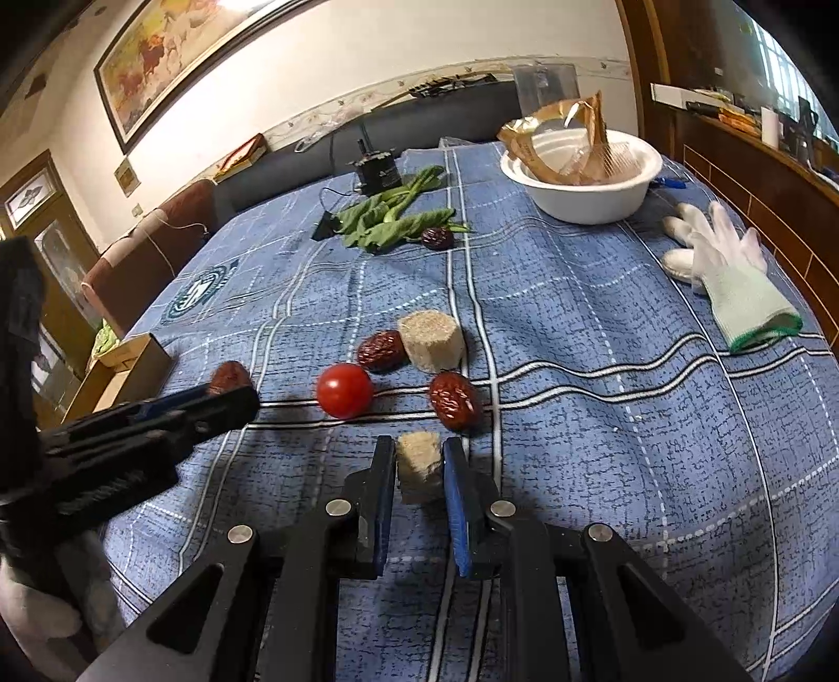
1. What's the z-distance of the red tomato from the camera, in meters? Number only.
0.152
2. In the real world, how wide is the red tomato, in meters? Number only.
0.029
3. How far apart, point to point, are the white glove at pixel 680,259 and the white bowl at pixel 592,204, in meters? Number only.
0.079
